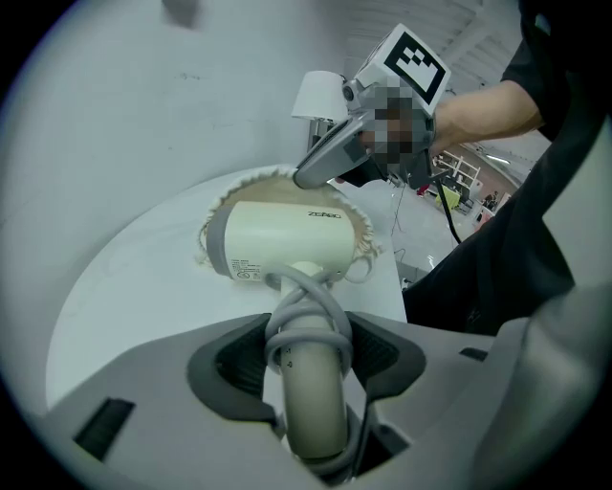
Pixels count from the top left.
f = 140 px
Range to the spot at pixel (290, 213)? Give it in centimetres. approximately 12.3 cm
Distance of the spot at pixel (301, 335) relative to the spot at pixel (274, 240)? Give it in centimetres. approximately 7.4 cm
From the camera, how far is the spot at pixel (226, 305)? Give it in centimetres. approximately 13.9 cm
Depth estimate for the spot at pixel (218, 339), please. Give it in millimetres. approximately 62 mm
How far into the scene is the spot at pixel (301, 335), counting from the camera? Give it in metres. approximately 0.074 m
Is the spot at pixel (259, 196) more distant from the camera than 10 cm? yep
